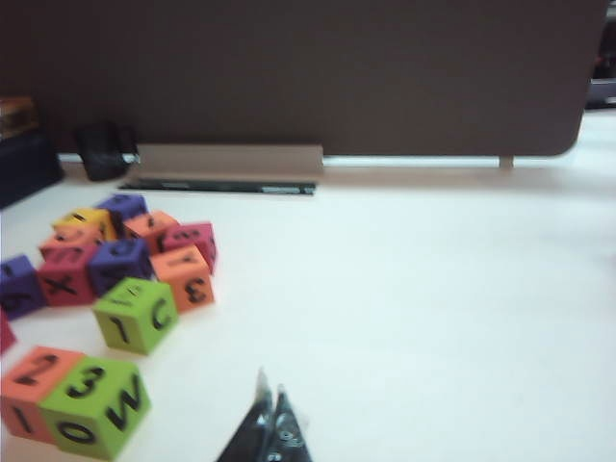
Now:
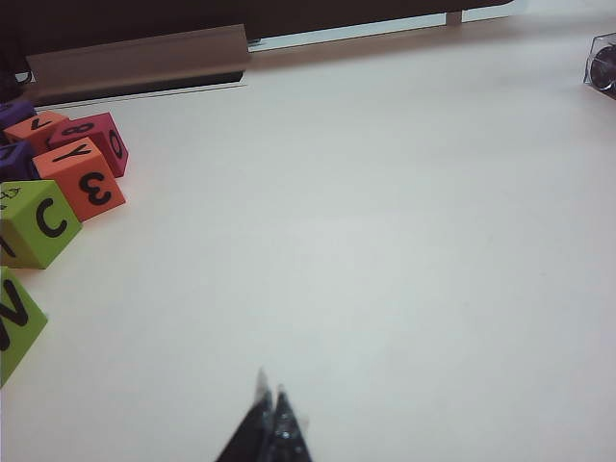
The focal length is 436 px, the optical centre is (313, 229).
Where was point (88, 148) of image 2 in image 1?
[195, 257]
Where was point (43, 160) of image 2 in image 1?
[159, 261]
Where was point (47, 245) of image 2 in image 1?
[154, 336]
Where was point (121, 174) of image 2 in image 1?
[211, 274]
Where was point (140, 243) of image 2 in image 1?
[225, 346]
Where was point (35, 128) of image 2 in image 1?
[150, 227]
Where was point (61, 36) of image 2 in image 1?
[168, 130]
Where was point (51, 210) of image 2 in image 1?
[162, 308]
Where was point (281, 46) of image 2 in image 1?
[352, 165]
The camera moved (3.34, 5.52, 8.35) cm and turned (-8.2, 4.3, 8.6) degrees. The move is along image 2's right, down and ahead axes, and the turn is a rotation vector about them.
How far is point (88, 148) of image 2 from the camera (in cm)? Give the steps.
In image 1: (195, 257)
Lens distortion: small
With the camera's turn undone = (195, 257) rotated by (8.2, -4.3, -8.6) degrees = (160, 215)
Shift in x = 160 - 88 = 72 px
Pixels from centre = 160 - 313 = -153 px
Depth = (focal length × move right - pixels from centre × move ahead) / shift = (436 × 3.34 - (-153) × 8.35) / 72 = (1456.24 - (-1277.55)) / 72 = 2733.79 / 72 = 38.0 cm
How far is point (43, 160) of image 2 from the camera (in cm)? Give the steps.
In image 1: (159, 261)
Lens distortion: small
With the camera's turn undone = (159, 261) rotated by (8.2, -4.3, -8.6) degrees = (124, 225)
Shift in x = 124 - 43 = 81 px
Pixels from centre = 124 - 313 = -189 px
Depth = (focal length × move right - pixels from centre × move ahead) / shift = (436 × 3.34 - (-189) × 8.35) / 81 = (1456.24 - (-1578.15)) / 81 = 3034.39 / 81 = 37.5 cm
